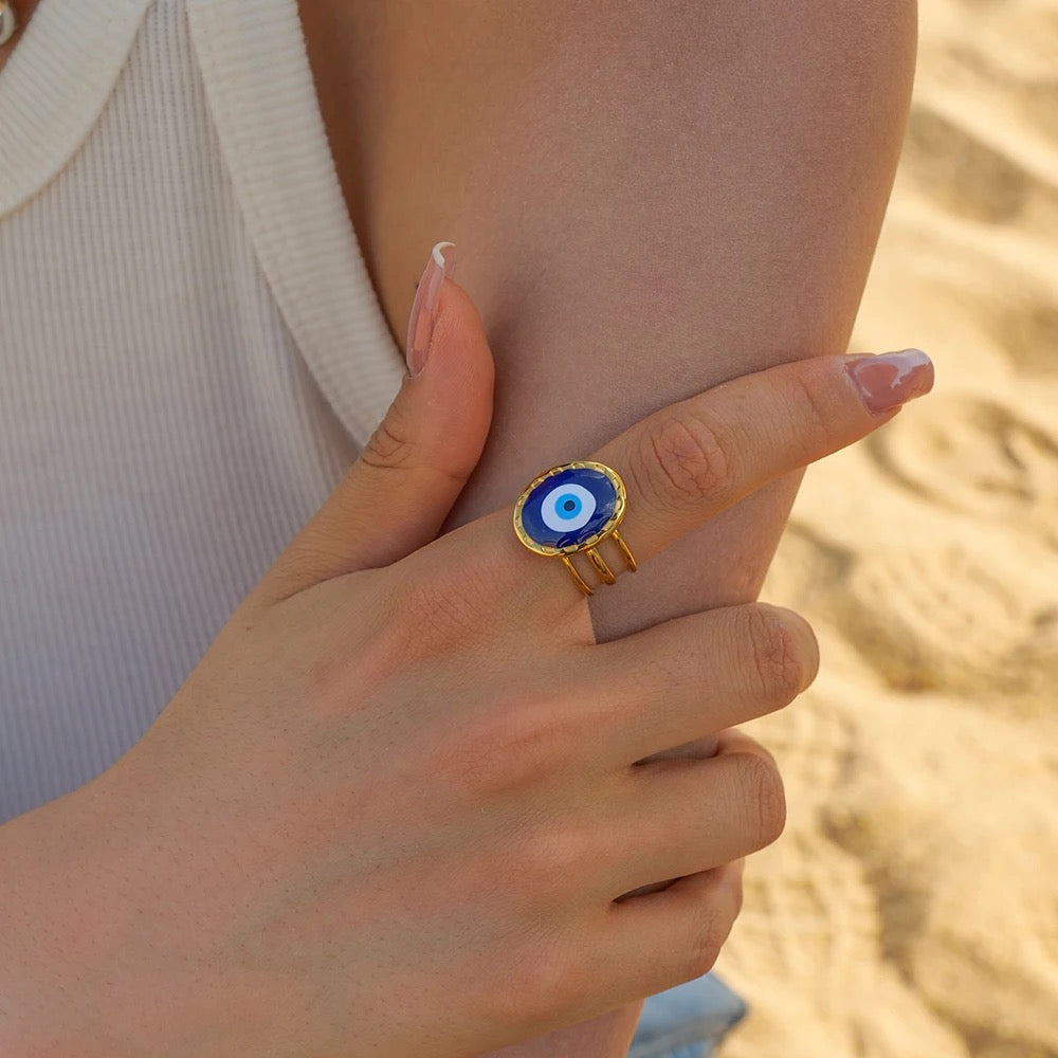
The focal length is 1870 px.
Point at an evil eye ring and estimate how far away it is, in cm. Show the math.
Location: (575, 516)
Opposite edges: (540, 475), (632, 571)
Size in pixels = sqrt((632 - 540)^2 + (571 - 475)^2) = 133 px
Real size ≈ 2.3 cm
Distance from the camera = focal length * real size / size in pixels = 1870 * 2.3 / 133 = 32.3 cm
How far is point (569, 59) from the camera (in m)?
0.344
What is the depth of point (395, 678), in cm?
33.5
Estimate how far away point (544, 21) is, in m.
0.347
